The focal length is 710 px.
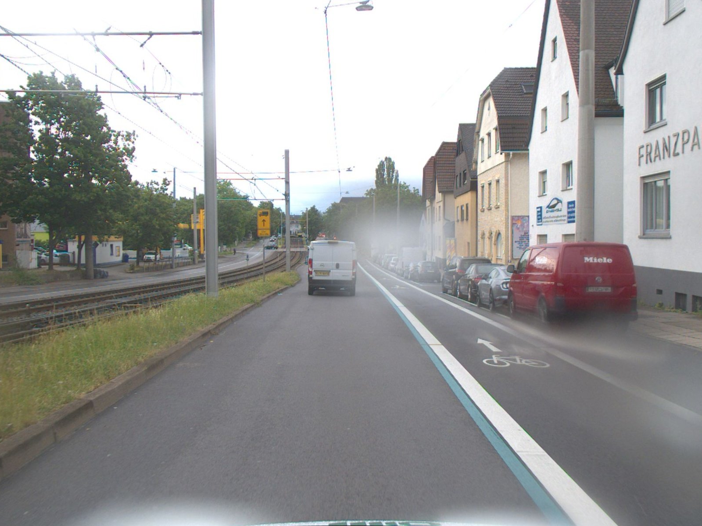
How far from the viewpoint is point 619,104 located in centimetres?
2788

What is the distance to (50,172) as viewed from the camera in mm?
52281

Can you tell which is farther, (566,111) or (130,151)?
(130,151)

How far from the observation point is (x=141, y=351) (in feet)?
32.7

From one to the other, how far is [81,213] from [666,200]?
44.5 meters

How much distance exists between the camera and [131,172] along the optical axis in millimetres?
55519

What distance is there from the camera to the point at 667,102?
68.2 feet

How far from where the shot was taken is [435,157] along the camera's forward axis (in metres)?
78.1

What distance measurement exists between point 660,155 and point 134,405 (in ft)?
61.7

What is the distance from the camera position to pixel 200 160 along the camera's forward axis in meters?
19.5

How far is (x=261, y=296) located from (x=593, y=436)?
19.2 metres

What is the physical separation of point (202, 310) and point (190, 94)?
637 centimetres

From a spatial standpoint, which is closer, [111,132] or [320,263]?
[320,263]

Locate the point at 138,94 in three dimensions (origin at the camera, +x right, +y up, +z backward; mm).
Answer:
(-6838, 5180, -22725)

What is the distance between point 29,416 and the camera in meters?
6.01

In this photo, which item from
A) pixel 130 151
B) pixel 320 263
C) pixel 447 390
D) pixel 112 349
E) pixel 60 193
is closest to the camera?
pixel 447 390

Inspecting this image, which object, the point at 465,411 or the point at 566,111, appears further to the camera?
the point at 566,111

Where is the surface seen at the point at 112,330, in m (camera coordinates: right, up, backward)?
(-3.67, -1.00, -10.91)

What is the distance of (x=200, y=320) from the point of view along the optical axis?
14665mm

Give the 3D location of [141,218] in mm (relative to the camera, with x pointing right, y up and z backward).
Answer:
(-22259, 4529, -75058)

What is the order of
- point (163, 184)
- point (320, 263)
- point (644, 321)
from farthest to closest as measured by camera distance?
1. point (163, 184)
2. point (320, 263)
3. point (644, 321)

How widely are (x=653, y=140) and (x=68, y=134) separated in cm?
4678

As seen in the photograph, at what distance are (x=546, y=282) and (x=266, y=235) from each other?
21.0 meters
